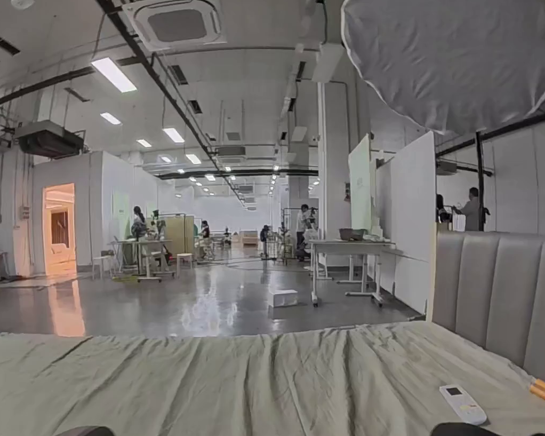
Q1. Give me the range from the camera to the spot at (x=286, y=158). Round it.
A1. 8.0 meters

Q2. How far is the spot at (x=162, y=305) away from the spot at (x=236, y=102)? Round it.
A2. 6.0 meters

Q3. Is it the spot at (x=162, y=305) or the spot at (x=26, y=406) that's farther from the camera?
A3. the spot at (x=162, y=305)

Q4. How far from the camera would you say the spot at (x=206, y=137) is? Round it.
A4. 8.3 meters

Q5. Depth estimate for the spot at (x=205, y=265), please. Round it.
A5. 6.9 meters

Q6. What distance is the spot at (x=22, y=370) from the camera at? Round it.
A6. 0.6 meters

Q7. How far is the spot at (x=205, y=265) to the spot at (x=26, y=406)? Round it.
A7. 6.6 meters

